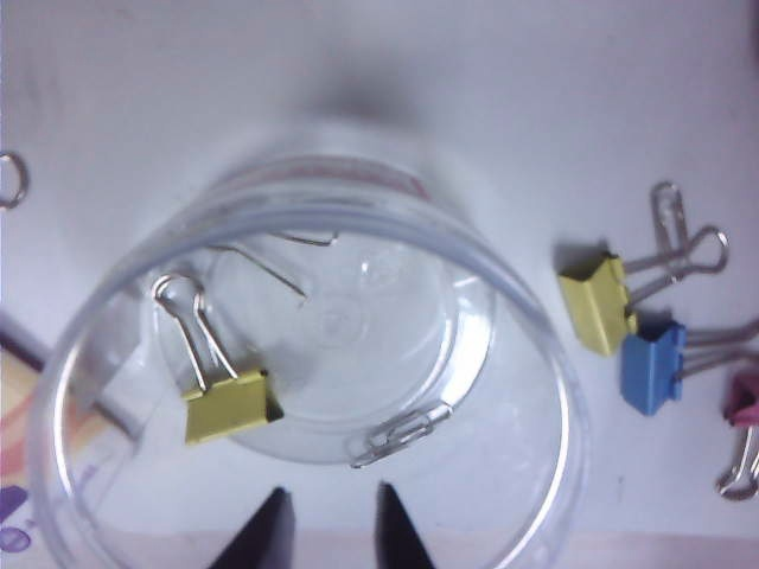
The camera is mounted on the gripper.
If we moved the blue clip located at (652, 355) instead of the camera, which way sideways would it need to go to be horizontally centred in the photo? Left
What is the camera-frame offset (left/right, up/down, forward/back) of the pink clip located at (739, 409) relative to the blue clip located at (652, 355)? Right by 35 millimeters; down by 19 millimeters; forward by 16 millimeters
